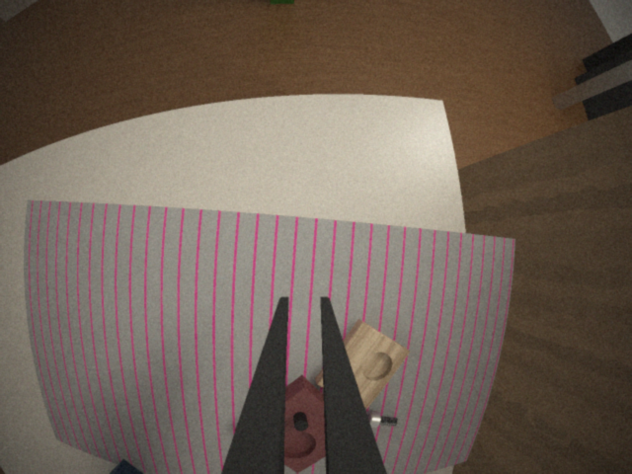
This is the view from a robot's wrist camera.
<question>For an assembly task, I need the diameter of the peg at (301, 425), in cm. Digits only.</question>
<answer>1</answer>
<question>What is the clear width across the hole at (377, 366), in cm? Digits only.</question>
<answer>3</answer>
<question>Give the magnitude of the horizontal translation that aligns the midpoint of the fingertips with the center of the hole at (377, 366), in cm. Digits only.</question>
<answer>11</answer>
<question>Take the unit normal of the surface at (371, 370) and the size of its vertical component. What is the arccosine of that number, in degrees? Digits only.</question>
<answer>0</answer>
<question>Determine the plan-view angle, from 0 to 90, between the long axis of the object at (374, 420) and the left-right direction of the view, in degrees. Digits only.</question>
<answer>19</answer>
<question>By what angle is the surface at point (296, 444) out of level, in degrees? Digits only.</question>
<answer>0</answer>
